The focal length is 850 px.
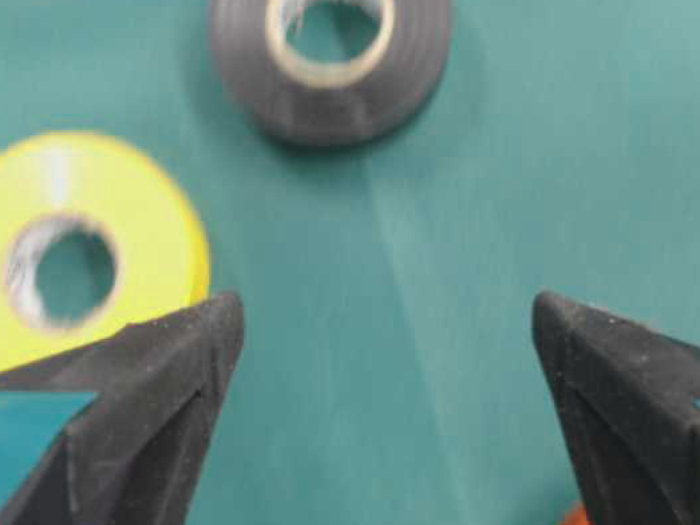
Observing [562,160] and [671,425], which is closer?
[671,425]

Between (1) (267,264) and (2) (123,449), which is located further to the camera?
(1) (267,264)

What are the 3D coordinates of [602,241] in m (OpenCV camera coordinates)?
(0.074, -0.006, 0.248)

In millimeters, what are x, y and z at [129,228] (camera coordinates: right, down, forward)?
(-62, -10, 239)

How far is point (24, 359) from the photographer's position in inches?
9.26

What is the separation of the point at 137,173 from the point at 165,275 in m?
0.03

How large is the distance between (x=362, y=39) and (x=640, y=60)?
8.4 cm

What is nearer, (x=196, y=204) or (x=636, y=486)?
(x=636, y=486)

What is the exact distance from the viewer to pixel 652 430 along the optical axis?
0.10m

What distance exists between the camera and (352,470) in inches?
9.52

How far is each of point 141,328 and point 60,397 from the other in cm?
3.2

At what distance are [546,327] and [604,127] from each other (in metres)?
0.12

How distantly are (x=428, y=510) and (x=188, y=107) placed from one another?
0.14m

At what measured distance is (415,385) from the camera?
0.24 metres

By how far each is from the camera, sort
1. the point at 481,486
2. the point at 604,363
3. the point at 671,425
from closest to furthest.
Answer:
the point at 671,425 < the point at 604,363 < the point at 481,486

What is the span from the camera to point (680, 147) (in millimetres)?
250

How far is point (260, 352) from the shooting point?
24.9 centimetres

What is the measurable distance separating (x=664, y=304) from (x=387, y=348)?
80mm

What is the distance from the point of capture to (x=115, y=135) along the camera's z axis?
0.26 m

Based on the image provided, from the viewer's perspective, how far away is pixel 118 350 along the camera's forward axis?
12.6cm

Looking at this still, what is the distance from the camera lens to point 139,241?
0.782ft

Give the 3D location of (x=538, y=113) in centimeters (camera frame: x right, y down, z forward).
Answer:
(5.6, -4.5, 25.5)

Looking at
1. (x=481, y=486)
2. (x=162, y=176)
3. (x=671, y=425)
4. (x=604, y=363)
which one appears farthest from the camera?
(x=162, y=176)
